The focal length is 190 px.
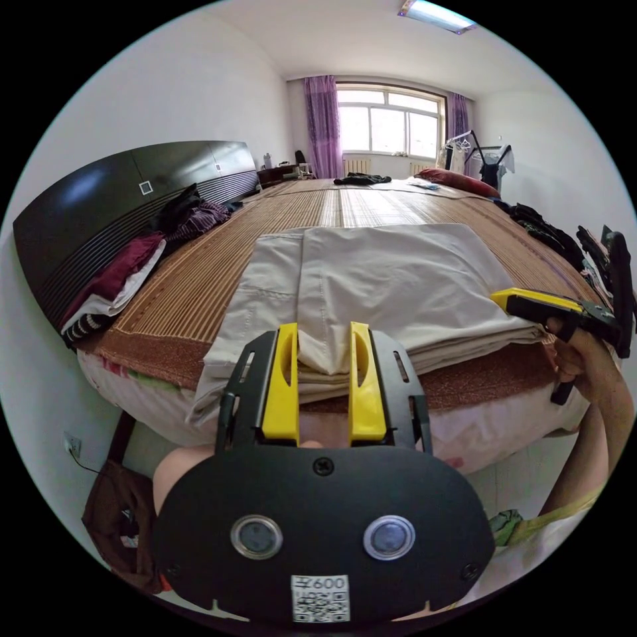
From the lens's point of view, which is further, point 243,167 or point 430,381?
point 243,167

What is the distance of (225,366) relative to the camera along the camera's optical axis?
0.171 metres

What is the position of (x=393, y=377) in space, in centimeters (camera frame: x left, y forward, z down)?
(-3.4, 8.2, 2.4)

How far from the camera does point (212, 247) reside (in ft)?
1.662

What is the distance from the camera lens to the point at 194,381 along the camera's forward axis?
0.197 meters

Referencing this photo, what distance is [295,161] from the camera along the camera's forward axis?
324.8cm

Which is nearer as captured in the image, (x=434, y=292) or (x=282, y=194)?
(x=434, y=292)

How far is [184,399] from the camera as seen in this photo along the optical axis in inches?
7.89

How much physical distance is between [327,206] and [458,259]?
62.5 centimetres

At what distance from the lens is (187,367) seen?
0.209 metres

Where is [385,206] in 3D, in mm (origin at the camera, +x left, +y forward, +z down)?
(-265, 675, -500)

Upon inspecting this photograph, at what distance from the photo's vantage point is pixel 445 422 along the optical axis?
157 millimetres

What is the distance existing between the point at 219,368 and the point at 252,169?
255.0cm

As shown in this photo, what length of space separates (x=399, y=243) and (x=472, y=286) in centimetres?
15.3

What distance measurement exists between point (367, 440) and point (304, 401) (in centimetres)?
12.9

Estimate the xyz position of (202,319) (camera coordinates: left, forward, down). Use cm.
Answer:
(19.5, 26.9, -0.9)

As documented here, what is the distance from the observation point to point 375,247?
31.6cm

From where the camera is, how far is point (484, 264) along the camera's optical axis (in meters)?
0.258

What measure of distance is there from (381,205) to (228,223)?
0.661 m

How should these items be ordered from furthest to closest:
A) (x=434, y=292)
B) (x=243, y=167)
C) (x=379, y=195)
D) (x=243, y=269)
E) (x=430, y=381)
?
(x=243, y=167), (x=379, y=195), (x=243, y=269), (x=434, y=292), (x=430, y=381)

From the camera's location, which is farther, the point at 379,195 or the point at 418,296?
the point at 379,195

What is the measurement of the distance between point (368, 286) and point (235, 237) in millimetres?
505

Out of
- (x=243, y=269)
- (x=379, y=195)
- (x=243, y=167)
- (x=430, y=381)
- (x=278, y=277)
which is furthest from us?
(x=243, y=167)
